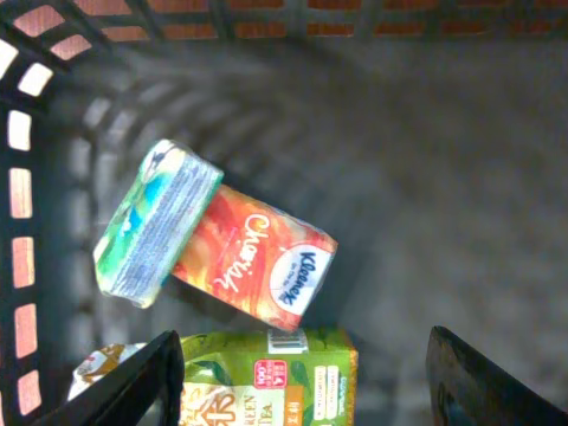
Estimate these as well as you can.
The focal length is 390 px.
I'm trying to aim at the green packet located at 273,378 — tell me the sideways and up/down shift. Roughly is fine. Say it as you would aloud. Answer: Left: one centimetre, down: seven centimetres
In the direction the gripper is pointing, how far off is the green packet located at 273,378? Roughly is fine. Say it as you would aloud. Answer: Five centimetres
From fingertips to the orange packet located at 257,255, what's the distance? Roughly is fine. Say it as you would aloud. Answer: Ten centimetres
